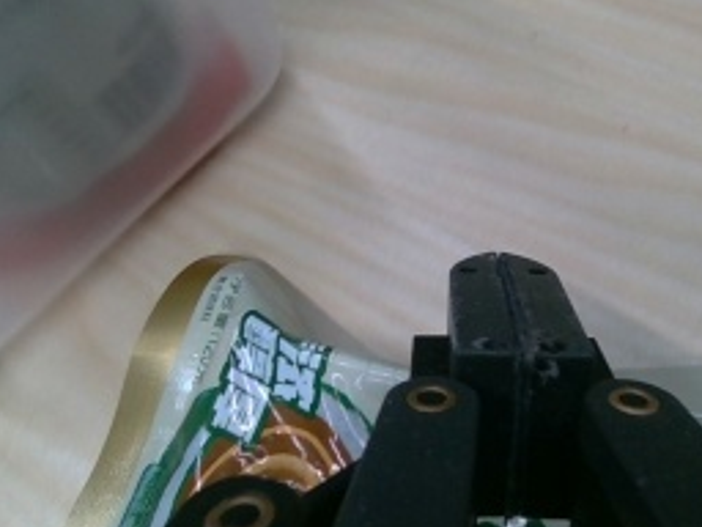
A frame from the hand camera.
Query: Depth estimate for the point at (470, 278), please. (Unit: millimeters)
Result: About 97 millimeters.
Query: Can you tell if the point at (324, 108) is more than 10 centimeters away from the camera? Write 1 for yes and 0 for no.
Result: 1
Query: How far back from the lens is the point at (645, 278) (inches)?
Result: About 5.1 inches.
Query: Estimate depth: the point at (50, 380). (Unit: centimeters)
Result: About 15.6 centimeters.
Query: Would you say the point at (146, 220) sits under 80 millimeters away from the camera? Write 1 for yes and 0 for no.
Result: 0
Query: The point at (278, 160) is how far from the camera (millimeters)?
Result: About 172 millimeters.
